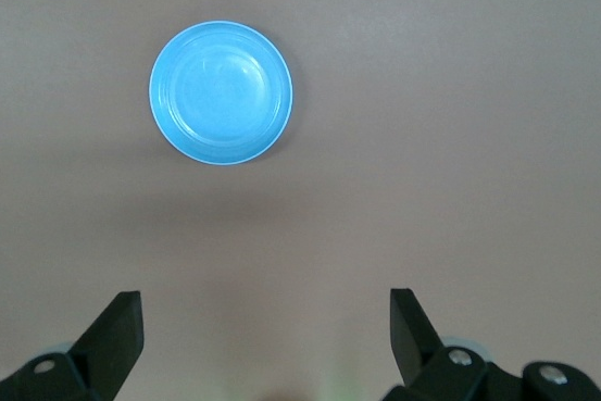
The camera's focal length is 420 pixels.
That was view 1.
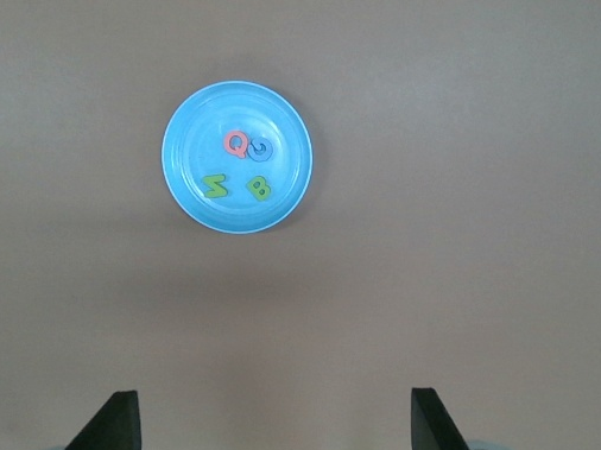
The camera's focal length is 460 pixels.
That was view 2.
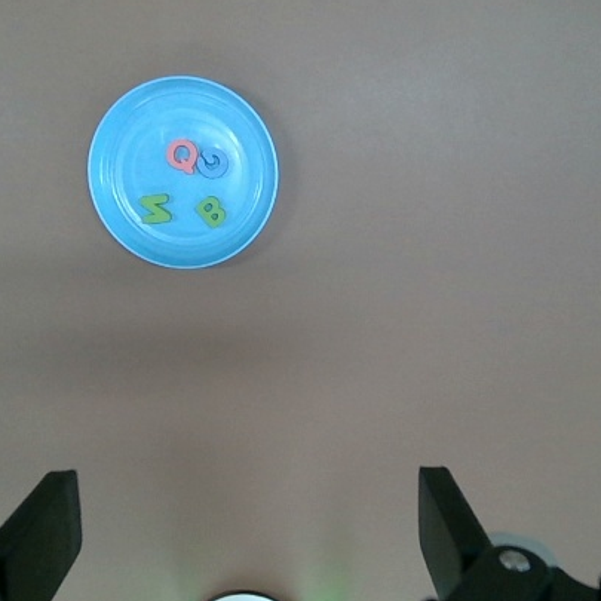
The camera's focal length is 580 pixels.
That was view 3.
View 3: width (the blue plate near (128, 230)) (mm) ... 198
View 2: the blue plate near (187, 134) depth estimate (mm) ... 611
